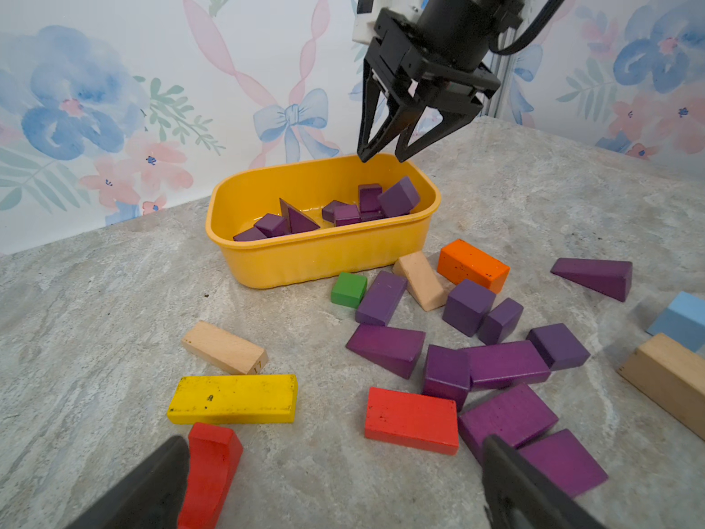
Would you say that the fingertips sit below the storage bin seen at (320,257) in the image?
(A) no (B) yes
(B)
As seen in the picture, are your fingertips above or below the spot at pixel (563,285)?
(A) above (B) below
(B)
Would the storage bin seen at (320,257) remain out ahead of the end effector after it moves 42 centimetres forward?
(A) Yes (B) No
(B)
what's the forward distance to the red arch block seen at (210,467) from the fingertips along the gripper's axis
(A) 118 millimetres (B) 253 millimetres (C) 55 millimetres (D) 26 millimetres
(C)
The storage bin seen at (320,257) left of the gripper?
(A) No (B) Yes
(B)
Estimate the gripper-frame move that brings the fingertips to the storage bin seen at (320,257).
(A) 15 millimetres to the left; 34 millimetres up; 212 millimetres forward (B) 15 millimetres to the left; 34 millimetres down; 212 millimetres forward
(B)
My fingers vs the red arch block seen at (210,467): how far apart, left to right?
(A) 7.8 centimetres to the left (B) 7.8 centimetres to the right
(A)
